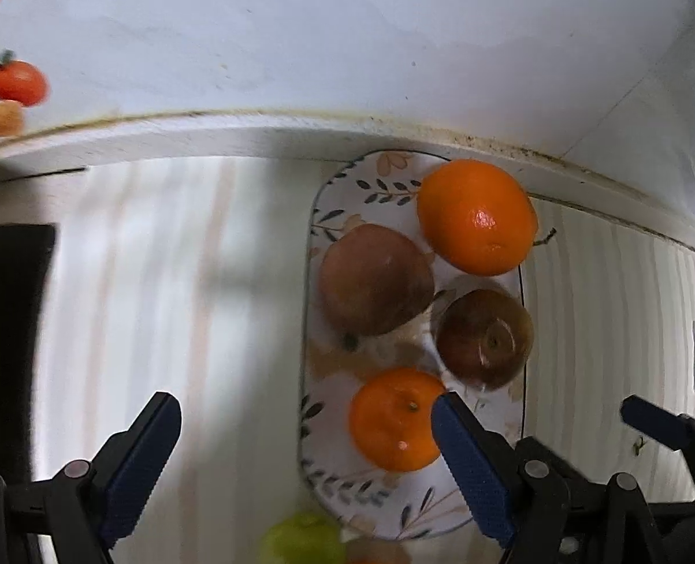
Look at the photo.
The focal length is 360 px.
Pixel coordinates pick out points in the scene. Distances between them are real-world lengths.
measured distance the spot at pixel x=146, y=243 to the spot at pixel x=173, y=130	9.0 cm
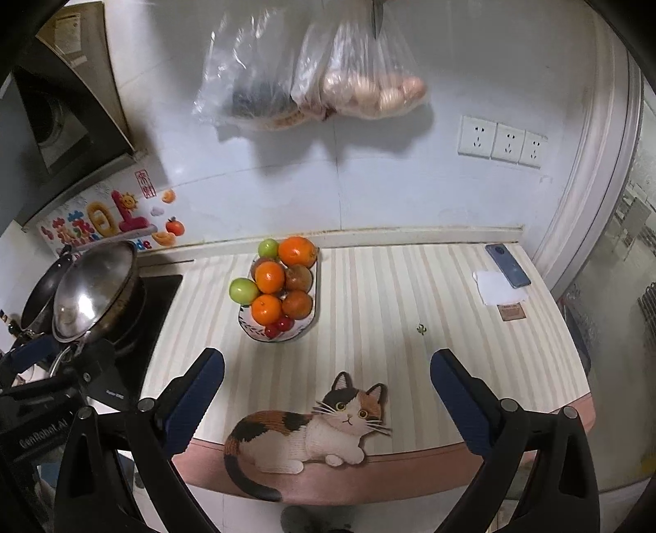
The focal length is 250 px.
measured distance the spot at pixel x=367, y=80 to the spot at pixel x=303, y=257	37.0 cm
